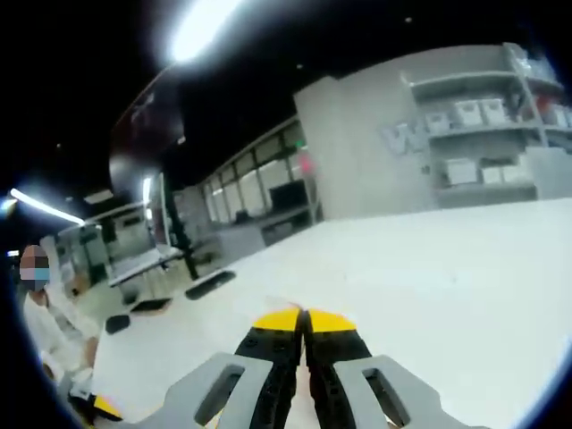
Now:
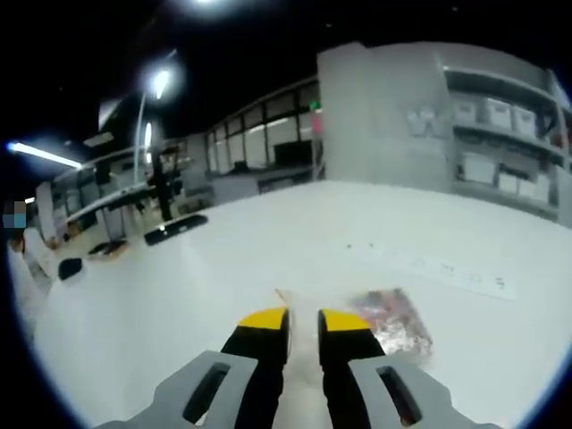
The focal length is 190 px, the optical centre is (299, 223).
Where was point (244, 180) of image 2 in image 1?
[248, 229]
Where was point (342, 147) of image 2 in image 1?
[333, 182]
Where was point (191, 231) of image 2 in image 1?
[225, 285]
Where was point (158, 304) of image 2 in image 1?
[226, 336]
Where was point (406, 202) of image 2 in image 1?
[390, 231]
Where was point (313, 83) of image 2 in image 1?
[294, 123]
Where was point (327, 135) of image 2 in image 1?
[317, 173]
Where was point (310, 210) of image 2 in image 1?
[314, 255]
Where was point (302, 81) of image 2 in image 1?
[284, 123]
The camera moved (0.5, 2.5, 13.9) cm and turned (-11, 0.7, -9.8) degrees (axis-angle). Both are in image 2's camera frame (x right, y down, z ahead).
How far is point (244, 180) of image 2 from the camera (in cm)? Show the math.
Same point in image 1: (248, 229)
Lens distortion: small
With the camera's turn undone = (248, 229) rotated by (11, -0.7, 9.8) degrees = (247, 183)
Shift in x = 247 − 244 = 3 px, too small to triangulate
Estimated depth ≈ 205.4 cm
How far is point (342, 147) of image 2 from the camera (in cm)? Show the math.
Same point in image 1: (333, 182)
Lens distortion: small
With the camera's turn undone = (333, 182) rotated by (11, -0.7, 9.8) degrees = (343, 149)
Shift in y = 149 − 147 = 2 px, too small to triangulate
Estimated depth ≈ 232.5 cm
